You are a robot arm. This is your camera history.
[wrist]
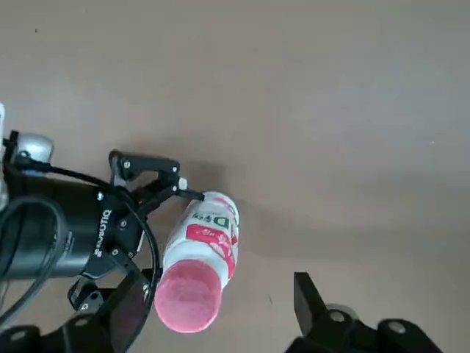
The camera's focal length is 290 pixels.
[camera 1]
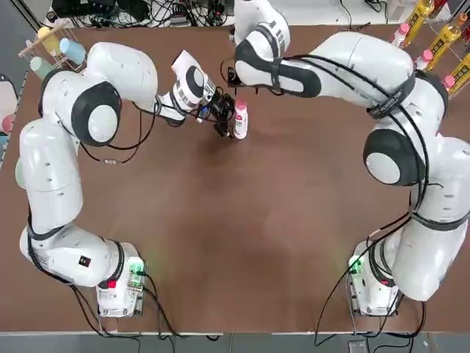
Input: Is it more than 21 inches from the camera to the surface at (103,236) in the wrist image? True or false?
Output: false
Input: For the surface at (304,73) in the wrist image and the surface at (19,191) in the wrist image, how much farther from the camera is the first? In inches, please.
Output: ~6.8 inches
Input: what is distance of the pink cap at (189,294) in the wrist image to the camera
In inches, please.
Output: ~6.8 inches
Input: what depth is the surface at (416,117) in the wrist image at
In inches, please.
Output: ~13.8 inches
